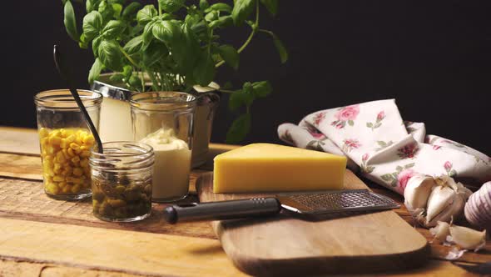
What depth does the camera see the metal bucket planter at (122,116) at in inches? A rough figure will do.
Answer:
approx. 45 inches
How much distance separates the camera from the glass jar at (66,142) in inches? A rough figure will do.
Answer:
approx. 41 inches
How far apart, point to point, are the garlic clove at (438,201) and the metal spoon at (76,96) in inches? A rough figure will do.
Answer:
approx. 15 inches
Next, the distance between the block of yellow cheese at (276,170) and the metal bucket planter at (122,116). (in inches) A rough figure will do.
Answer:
approx. 8 inches
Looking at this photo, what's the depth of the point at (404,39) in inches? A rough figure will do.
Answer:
approx. 58 inches
